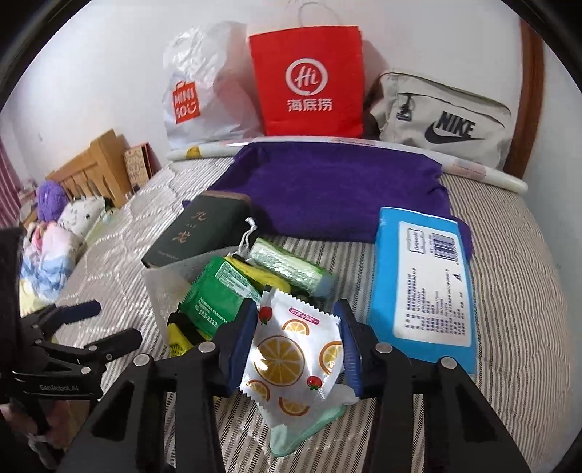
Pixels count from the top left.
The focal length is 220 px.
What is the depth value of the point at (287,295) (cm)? 12.6 centimetres
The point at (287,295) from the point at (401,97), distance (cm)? 45.5 centimetres
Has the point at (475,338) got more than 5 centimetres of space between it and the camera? yes
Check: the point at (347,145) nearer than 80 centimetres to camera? yes
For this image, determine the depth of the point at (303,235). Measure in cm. 26.9 centimetres
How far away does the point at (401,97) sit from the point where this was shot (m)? 0.344 metres
